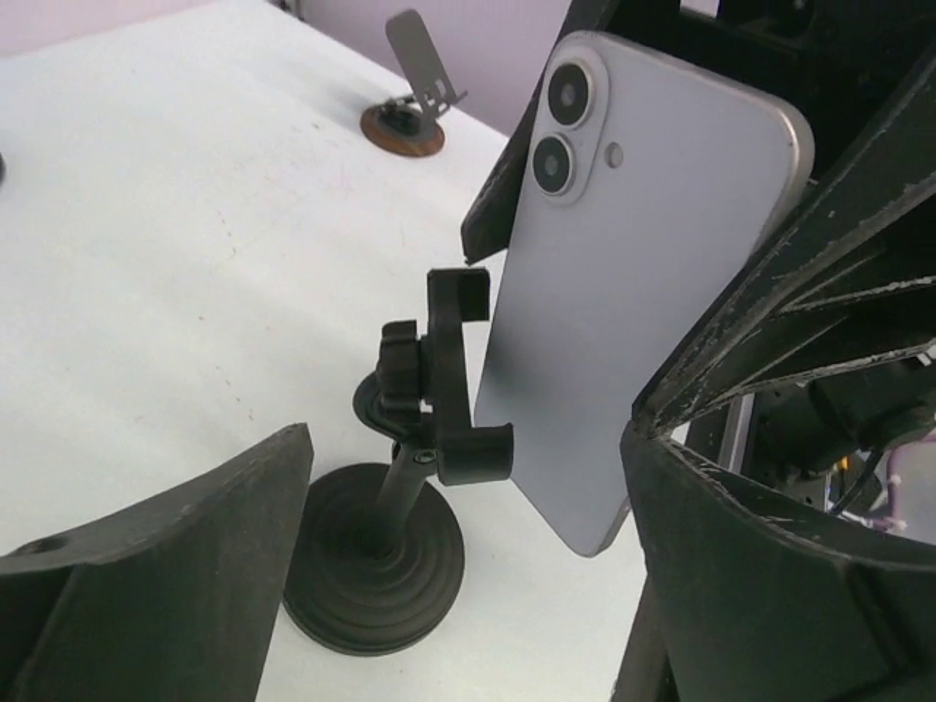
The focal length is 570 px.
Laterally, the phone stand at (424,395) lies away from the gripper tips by 1.4 cm left.
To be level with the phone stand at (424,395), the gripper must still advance 3.1 cm.
